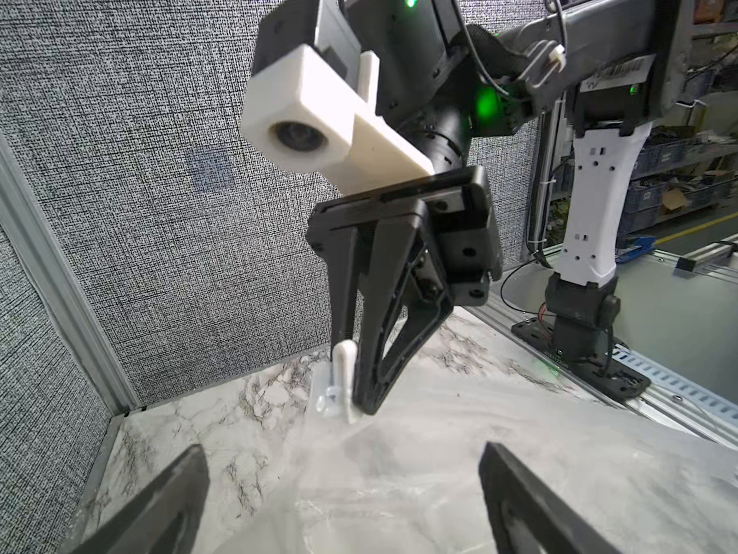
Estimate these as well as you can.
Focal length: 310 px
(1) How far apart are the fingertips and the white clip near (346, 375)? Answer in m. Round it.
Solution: around 0.04 m
